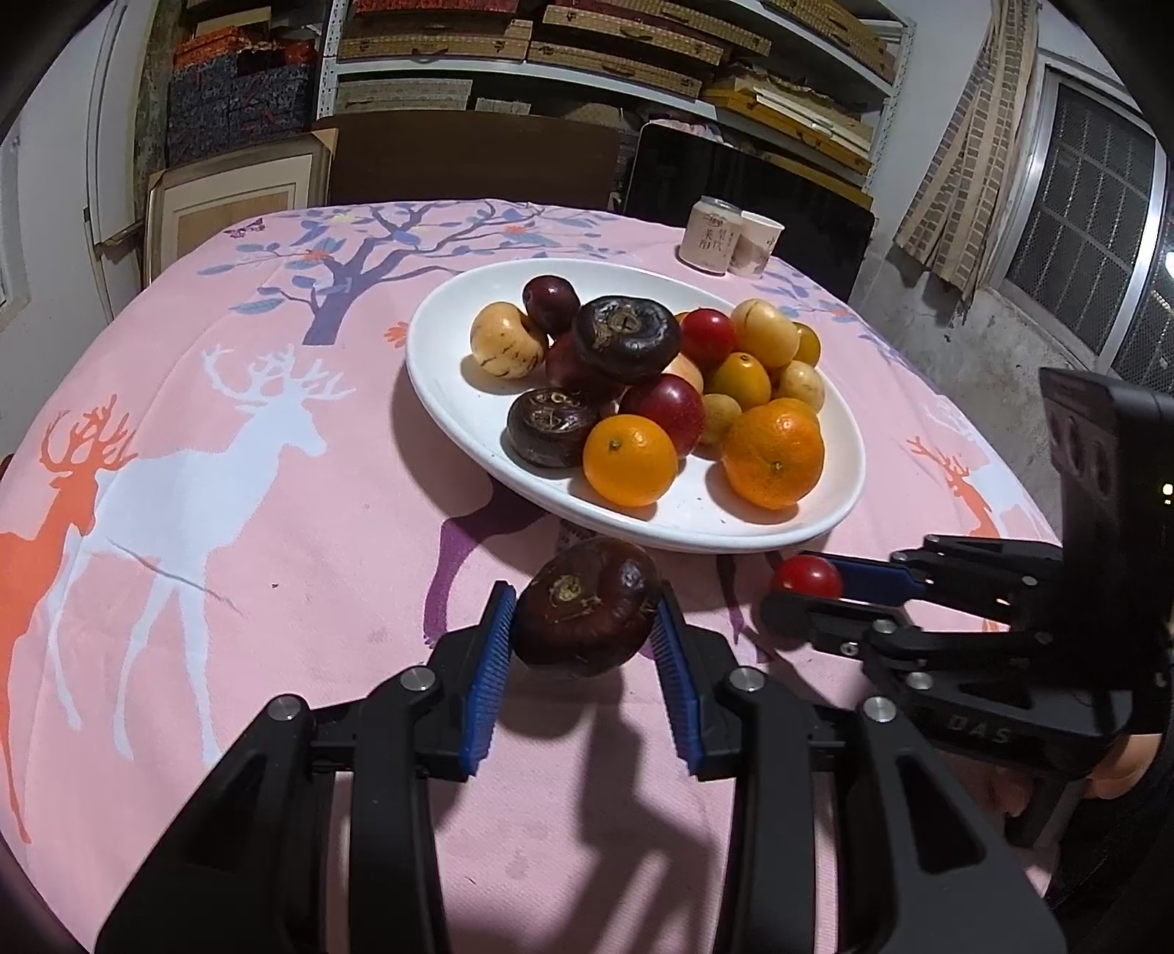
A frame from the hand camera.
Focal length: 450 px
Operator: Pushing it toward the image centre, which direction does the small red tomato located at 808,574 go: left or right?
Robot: left
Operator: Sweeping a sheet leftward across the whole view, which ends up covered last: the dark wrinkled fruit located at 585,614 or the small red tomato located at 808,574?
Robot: the dark wrinkled fruit
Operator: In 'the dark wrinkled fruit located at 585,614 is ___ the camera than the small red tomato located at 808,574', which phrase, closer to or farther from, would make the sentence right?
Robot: closer to
